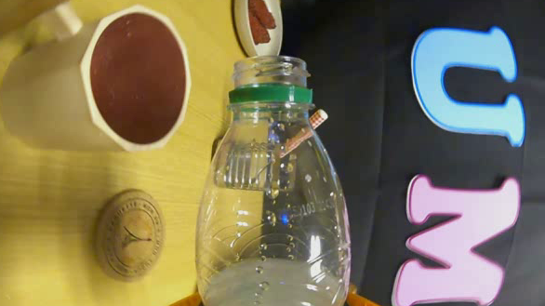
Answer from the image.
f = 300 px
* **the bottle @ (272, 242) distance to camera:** 9 centimetres
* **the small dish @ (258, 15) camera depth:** 55 centimetres
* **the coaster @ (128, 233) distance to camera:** 25 centimetres
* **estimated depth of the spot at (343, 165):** 66 centimetres
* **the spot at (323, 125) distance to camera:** 68 centimetres
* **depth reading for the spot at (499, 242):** 53 centimetres
